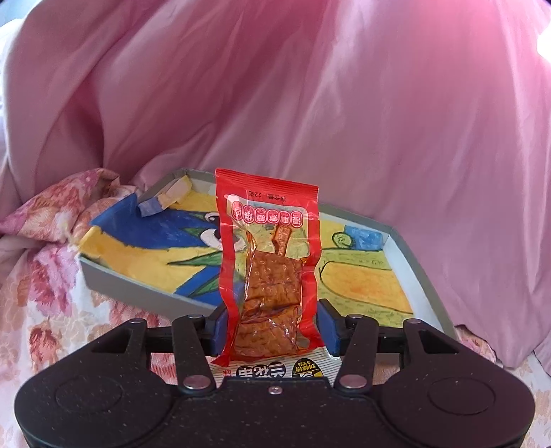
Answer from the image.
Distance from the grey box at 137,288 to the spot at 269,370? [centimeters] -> Approx. 11.2 centimetres
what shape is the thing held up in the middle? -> a tall, narrow rectangle
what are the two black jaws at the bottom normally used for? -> they're used for gripping and holding things.
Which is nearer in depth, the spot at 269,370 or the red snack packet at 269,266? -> The spot at 269,370
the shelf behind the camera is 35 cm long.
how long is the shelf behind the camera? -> 35 cm
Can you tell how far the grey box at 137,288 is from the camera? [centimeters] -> Approx. 16.9 centimetres
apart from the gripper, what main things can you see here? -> a red snack packet, a grey box, pink cloth and floral fabric
